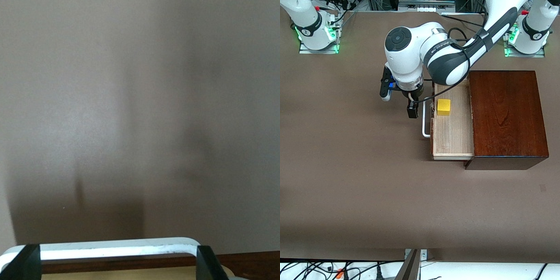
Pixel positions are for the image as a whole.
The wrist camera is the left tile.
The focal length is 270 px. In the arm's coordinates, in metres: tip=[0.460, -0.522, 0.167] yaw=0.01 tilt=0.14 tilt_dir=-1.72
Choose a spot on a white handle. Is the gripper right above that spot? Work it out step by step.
White handle: at (96, 248)
Spot straight below the gripper: (130, 170)
Offset right in the picture ≈ -0.021 m
Offset up in the picture ≈ -0.020 m
Picture right, in the arm's axes = (cos(yaw), sin(yaw)) = (cos(0.01), sin(0.01)) = (1.000, 0.010)
Picture up, in the arm's axes = (-sin(yaw), cos(yaw)) = (-0.010, 1.000)
Move = offset right × picture right + offset up × picture up = -0.021 × (1.000, 0.010) + (-0.020) × (-0.010, 1.000) = (-0.021, -0.020) m
New position = tip + move = (0.460, -0.522) + (-0.021, -0.020) = (0.439, -0.542) m
Length of the move = √((-0.021)² + (-0.020)²) = 0.029 m
Lined up (within 0.02 m)? 0.029 ≥ 0.02, so no
